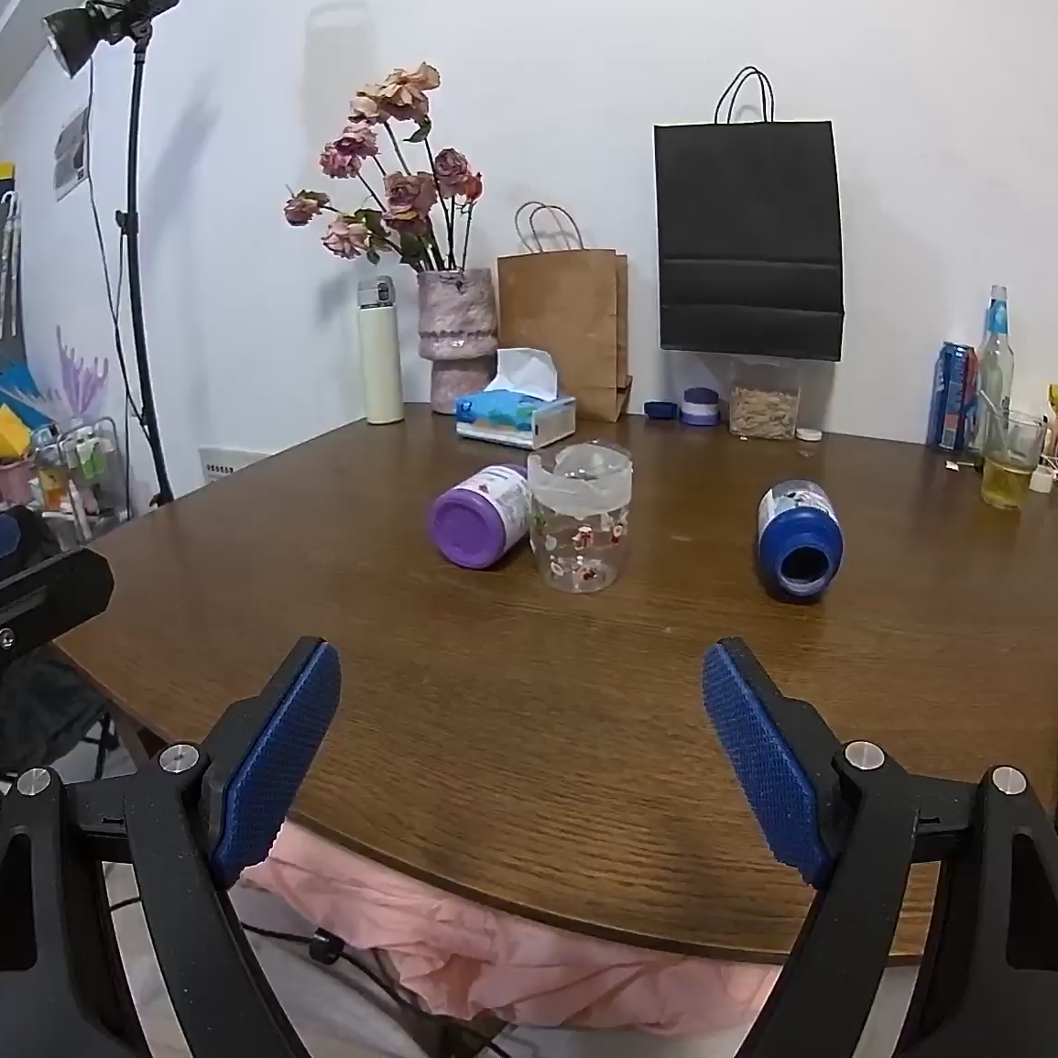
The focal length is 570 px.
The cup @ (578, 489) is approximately 6.5 cm in width.
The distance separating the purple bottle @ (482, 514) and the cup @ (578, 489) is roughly 8.3 cm.
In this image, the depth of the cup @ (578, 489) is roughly 35.5 cm.
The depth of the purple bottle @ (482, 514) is 40.5 cm.
